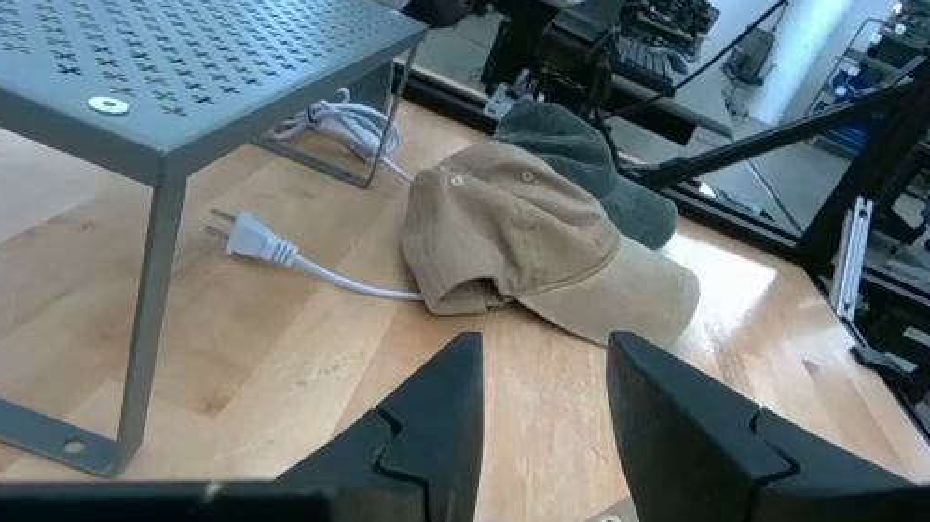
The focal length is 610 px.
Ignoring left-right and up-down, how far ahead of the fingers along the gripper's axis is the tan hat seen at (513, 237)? Approx. 26.4 cm
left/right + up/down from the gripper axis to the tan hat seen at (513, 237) Right: 0.5 cm / down: 6.9 cm
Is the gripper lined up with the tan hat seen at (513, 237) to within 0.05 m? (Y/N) N
